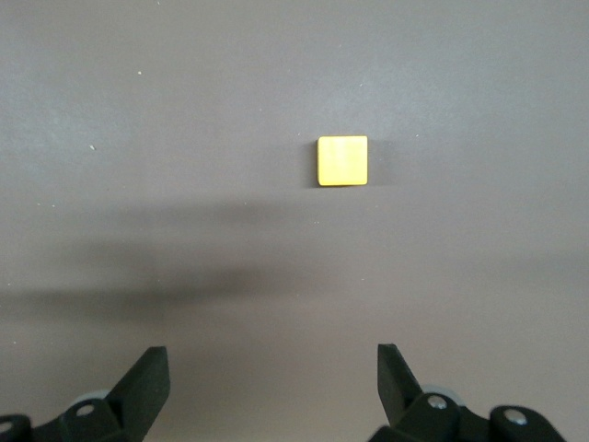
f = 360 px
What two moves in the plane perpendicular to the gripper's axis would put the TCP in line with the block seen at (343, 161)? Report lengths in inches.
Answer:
The alignment correction needed for the block seen at (343, 161) in the end effector's frame is 2 inches right and 4 inches up.
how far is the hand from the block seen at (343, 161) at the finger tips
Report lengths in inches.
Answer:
The fingertips are 9 inches from the block seen at (343, 161).
